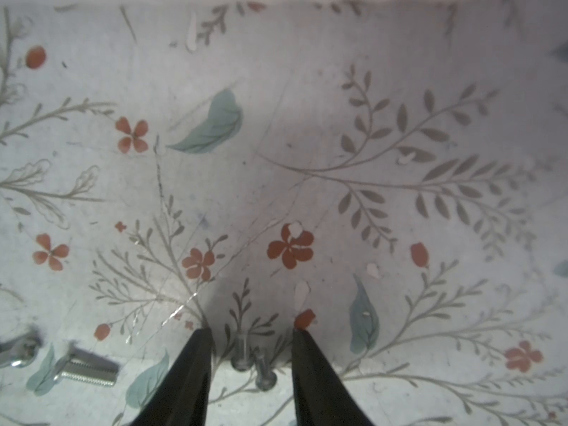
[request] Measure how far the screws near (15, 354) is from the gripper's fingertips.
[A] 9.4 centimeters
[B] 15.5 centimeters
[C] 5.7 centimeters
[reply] [A]
